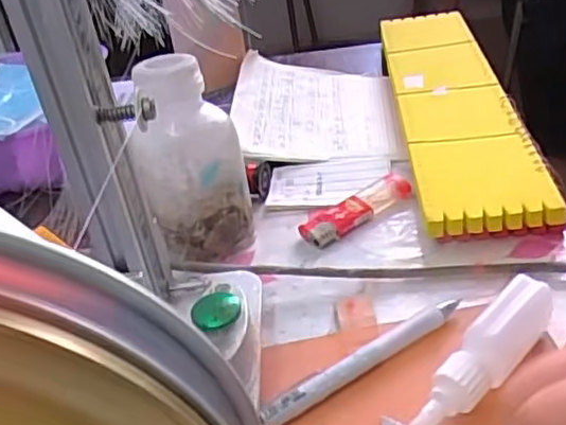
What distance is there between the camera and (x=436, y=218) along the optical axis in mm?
398

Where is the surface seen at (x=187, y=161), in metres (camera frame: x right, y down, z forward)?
(-0.056, -0.030, 0.394)

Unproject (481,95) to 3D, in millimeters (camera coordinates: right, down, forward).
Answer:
(153, -90, 512)

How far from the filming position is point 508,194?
403 mm

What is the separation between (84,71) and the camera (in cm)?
28.7

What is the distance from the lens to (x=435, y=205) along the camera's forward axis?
1.333 feet

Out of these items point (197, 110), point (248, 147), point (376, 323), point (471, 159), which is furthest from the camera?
point (248, 147)

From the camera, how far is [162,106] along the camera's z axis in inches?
15.14

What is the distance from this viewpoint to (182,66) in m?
0.387

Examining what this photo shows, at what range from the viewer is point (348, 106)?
1.867 feet

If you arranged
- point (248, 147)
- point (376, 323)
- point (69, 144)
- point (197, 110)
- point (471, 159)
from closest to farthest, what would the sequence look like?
point (69, 144) → point (376, 323) → point (197, 110) → point (471, 159) → point (248, 147)

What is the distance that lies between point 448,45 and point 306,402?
39.4cm

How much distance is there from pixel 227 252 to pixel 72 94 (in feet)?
0.573

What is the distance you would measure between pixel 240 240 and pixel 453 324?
0.147m

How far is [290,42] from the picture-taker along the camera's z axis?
6.532 ft

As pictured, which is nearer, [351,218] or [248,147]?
[351,218]

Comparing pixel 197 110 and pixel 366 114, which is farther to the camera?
pixel 366 114

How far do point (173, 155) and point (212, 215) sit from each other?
5.3cm

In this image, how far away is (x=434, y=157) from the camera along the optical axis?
0.452m

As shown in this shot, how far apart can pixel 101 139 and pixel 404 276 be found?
191 millimetres

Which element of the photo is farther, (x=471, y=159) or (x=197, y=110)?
(x=471, y=159)

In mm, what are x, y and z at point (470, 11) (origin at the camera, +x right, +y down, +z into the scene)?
(539, -580, 1911)

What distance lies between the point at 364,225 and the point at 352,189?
46mm
